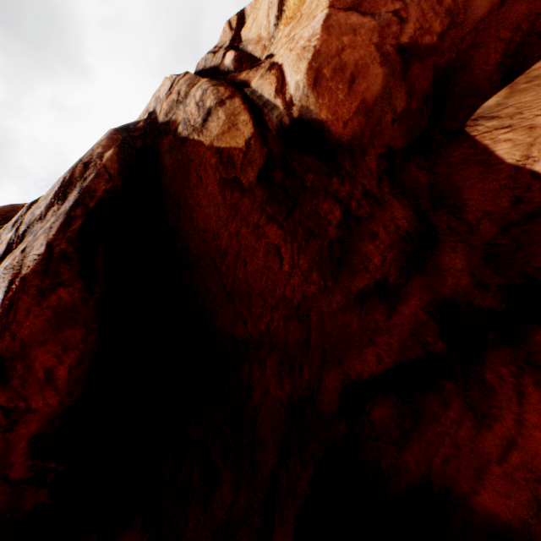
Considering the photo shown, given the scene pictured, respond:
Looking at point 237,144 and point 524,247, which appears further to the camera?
point 237,144

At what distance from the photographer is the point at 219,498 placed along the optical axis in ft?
10.9

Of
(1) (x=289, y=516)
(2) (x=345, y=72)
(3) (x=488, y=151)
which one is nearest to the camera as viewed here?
(1) (x=289, y=516)

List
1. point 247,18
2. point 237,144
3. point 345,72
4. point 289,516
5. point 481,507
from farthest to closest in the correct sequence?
point 247,18 → point 237,144 → point 345,72 → point 289,516 → point 481,507

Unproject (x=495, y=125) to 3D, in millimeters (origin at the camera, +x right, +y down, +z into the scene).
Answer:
(2474, -1592, 2971)

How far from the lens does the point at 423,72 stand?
3.48m

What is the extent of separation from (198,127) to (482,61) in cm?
397

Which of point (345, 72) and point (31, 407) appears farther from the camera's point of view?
point (345, 72)

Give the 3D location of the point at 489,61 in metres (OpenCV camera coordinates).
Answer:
(2.67, -2.56, 3.31)

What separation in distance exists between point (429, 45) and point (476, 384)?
13.6ft

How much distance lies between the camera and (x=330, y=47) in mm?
3480

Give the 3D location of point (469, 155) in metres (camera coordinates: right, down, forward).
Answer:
(2.29, -1.32, 3.12)

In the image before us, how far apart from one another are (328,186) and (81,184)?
3819 mm

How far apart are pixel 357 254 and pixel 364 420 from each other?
1876 millimetres

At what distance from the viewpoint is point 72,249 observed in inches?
136

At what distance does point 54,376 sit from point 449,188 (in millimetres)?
5131

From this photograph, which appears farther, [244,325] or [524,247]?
[244,325]

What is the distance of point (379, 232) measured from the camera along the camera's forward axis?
3438mm

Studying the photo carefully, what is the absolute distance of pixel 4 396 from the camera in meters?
2.98

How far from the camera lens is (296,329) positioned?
3516 millimetres

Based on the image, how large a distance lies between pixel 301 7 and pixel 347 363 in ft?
19.4

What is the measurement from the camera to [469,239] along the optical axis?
119 inches

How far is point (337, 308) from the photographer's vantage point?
134 inches
